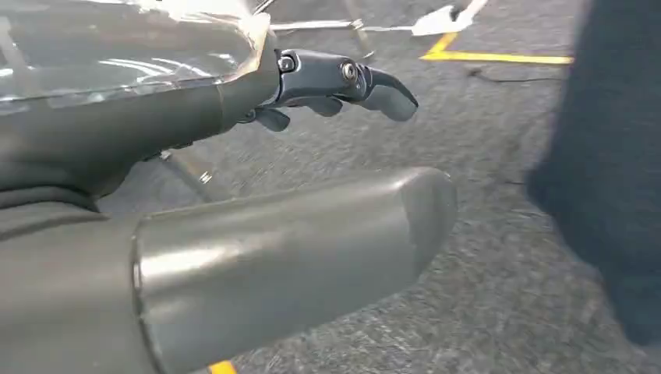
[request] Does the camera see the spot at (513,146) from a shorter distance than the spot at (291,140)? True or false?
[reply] True
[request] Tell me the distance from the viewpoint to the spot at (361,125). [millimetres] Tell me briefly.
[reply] Depth: 913 mm.
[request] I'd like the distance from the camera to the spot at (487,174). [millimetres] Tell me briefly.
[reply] Estimated at 668 mm.
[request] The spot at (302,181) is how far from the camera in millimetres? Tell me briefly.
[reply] Its depth is about 884 mm.
